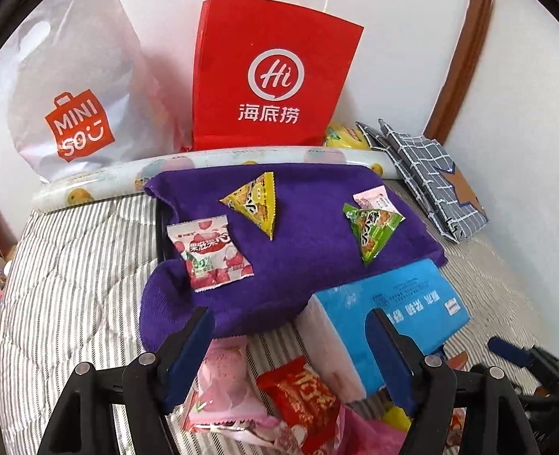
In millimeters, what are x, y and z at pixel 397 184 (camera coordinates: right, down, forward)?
(251, -97, 470)

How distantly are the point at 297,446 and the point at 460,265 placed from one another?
1.214 feet

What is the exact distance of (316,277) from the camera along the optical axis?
24.8 cm

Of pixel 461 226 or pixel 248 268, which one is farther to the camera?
pixel 461 226

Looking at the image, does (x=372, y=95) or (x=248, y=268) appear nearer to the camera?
(x=248, y=268)

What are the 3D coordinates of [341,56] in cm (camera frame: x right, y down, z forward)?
(9.0, -26.6, 29.8)

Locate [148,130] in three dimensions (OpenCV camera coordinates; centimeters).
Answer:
(-17.8, -13.5, 27.9)

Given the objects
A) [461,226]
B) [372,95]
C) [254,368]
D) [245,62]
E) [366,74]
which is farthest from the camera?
[372,95]

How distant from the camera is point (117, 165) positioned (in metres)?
0.264

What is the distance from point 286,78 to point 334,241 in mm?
247

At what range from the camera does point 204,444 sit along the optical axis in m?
0.117

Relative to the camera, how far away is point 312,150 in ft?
1.223

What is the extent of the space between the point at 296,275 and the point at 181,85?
0.379 meters

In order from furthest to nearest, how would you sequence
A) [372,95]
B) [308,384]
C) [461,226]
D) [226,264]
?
[372,95] > [461,226] > [226,264] > [308,384]

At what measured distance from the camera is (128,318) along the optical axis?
178mm

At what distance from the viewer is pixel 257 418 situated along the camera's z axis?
127 mm

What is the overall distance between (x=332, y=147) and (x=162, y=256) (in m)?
0.330

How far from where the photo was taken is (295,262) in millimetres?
257

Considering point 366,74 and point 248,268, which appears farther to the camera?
point 366,74

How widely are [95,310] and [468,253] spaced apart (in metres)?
0.561

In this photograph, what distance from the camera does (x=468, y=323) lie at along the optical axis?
0.774 ft

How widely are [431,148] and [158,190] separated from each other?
624 mm

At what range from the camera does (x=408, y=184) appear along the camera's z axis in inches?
16.82
